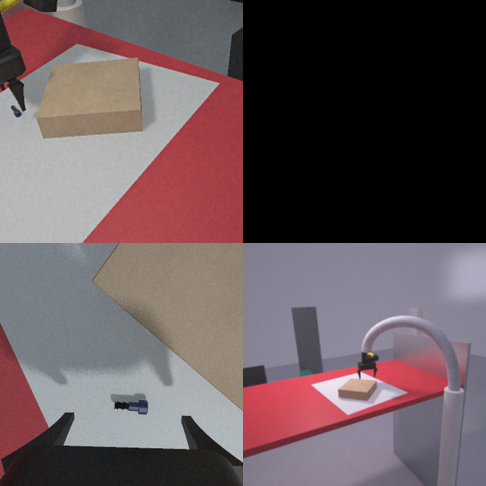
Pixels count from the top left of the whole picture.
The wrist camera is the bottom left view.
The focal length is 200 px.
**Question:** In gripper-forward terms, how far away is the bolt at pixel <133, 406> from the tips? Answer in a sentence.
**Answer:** Moving straight along its axis, the tool tip reaches the level of the bolt at pixel <133, 406> after 2 centimetres.

